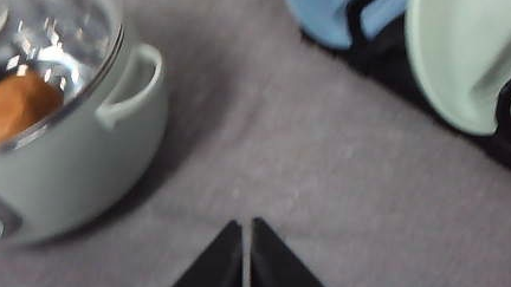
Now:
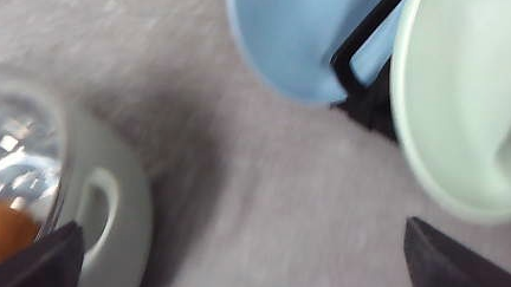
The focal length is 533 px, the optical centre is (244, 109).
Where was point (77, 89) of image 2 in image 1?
hidden
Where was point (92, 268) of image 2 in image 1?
[136, 109]
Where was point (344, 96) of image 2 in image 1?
[350, 43]
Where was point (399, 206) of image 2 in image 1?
[383, 132]
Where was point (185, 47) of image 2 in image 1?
[206, 1]
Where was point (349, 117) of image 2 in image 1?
[348, 66]
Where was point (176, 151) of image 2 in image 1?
[190, 76]
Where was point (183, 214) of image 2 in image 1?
[192, 122]
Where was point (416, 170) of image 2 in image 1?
[417, 64]
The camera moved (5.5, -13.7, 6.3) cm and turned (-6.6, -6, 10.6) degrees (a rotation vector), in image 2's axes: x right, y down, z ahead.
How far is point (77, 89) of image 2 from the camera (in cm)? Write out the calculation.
Match in image 1: hidden, so can't triangulate
Depth ≈ 61.1 cm
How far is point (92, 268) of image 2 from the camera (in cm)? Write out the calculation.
Match in image 1: (136, 109)
Lens distortion: small
Corrected for the turn = (136, 109) rotated by (6.6, 6, -10.6) degrees = (189, 63)
Parallax in y = 63 − 268 = -205 px
Pixels from centre = 63 − 109 = -46 px
Depth = (focal length × move down − pixels from centre × move ahead) / parallax = (533 × (-13.7) − (-46) × 6.3) / (-205) = (-7302.1 − (-289.8)) / (-205) = -7012.3 / (-205) = 34.2 cm
